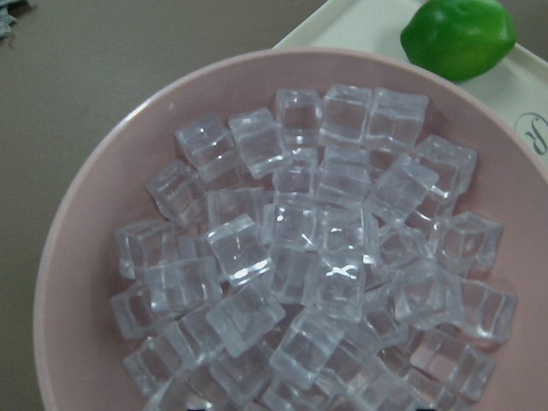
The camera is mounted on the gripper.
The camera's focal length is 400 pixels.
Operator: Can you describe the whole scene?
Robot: A round pink bowl filled with clear, ice-like cubes sits on a dull brownish-grey surface. Behind it is a pale tray with a green, lime-like fruit on it. A bit of greyish material shows in the top left corner.
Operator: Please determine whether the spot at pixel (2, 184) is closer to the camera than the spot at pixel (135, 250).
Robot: no
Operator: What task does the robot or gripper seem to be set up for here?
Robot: Possibly picking up or scooping clear cubes
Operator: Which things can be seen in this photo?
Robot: A pink bowl, many clear cubes, a green lime-like fruit, a pale tray with a dark marking, and a bit of greyish material in a corner.
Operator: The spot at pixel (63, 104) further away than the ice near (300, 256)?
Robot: yes
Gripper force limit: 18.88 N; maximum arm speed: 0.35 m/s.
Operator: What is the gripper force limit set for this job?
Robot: 18.88 N
